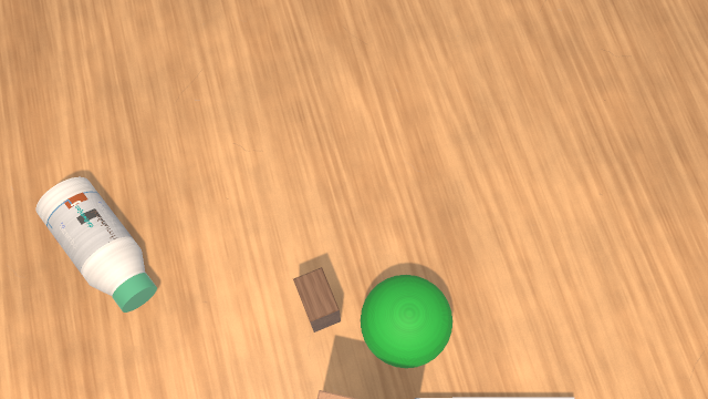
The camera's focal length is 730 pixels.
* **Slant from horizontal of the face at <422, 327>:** 22 deg
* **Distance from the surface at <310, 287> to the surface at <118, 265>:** 143mm
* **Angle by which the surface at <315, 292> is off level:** 0 deg
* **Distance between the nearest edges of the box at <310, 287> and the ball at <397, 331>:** 15mm
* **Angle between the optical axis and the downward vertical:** 18 deg
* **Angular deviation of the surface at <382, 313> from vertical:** 56 deg
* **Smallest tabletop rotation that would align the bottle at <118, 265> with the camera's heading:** 40 deg
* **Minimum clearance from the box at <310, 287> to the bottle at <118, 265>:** 105mm
